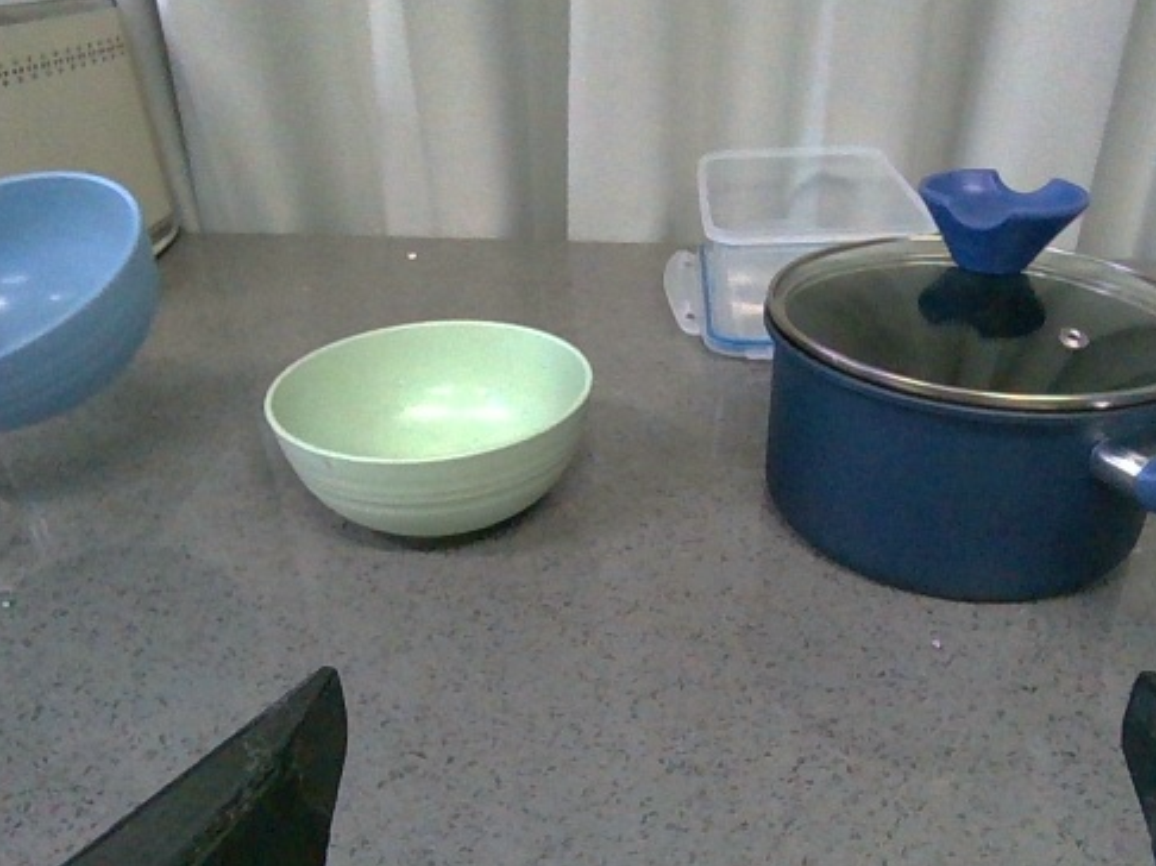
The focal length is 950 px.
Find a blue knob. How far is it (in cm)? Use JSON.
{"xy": [995, 227], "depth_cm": 33.6}
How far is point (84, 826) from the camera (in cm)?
27.2
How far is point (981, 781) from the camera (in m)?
0.285
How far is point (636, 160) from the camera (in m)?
0.725
